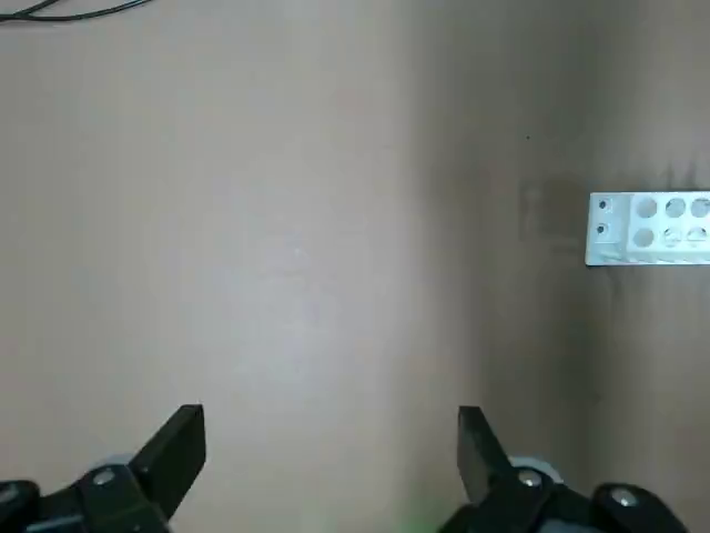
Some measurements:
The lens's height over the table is 60.0 centimetres.
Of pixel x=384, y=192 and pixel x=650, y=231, pixel x=384, y=192 is lower.
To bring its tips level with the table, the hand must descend 45.7 centimetres.
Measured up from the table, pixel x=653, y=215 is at 9.5 centimetres.
